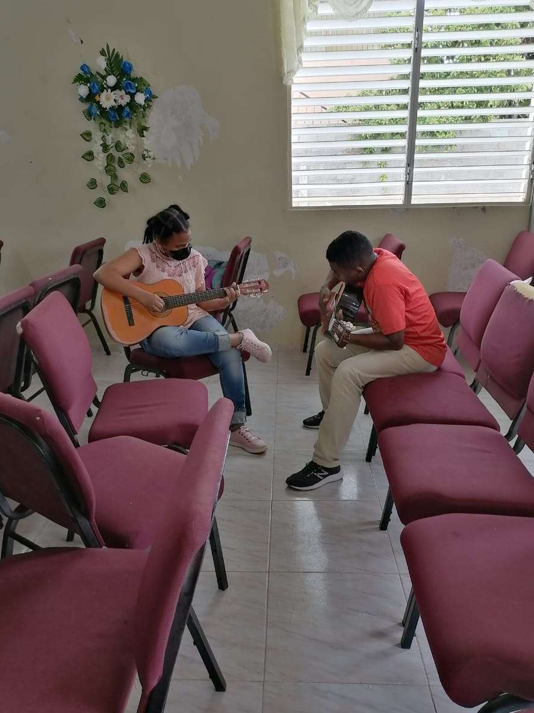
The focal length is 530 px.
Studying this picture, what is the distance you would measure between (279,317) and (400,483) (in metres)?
2.48

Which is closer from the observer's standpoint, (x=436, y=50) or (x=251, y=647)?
(x=251, y=647)

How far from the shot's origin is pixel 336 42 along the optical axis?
10.6 ft

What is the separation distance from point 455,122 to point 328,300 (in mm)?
1716

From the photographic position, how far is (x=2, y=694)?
97 cm

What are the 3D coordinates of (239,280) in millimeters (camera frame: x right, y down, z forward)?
(-162, -442, 3090)

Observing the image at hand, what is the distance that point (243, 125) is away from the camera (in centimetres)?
352

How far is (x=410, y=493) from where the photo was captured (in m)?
1.54

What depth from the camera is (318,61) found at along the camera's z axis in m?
3.30

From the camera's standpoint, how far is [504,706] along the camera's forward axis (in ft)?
3.37

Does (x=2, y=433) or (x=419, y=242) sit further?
(x=419, y=242)

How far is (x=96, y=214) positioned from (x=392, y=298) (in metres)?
2.46

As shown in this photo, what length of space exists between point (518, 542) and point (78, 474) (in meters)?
1.08

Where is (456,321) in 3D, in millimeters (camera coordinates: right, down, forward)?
(1173, -215, 3273)

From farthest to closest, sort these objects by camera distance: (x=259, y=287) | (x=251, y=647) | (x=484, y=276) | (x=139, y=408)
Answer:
(x=259, y=287), (x=484, y=276), (x=139, y=408), (x=251, y=647)

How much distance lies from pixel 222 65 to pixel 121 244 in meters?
1.36

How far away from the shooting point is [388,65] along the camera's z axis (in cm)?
327

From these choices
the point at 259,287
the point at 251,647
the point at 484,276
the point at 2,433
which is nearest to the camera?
the point at 2,433

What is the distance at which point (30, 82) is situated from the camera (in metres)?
3.48

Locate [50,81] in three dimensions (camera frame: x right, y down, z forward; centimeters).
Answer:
(-141, -179, 347)

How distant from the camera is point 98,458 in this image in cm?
165

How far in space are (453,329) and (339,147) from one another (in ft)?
4.60

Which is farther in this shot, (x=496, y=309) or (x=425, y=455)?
(x=496, y=309)
